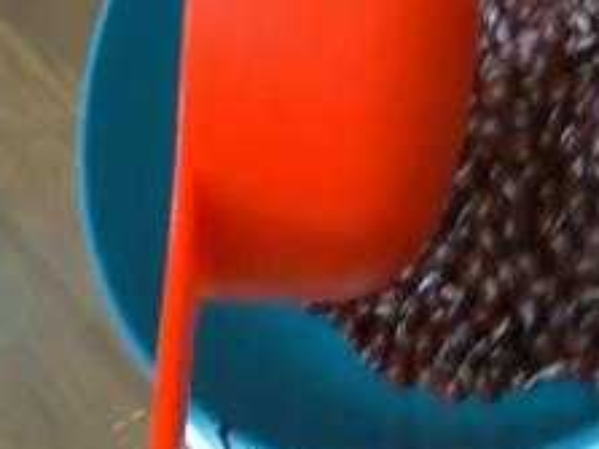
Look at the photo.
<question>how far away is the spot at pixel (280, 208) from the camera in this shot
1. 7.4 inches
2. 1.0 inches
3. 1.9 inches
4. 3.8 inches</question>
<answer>4.</answer>
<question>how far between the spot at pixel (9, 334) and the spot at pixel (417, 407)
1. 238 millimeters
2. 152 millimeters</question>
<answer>1.</answer>
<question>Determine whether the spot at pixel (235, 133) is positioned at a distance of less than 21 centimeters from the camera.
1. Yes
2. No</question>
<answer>1.</answer>
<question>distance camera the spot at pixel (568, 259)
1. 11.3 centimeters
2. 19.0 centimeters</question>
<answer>2.</answer>
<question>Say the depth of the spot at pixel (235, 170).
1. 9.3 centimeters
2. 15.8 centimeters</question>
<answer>1.</answer>
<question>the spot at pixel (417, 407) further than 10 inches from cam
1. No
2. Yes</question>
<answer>1.</answer>
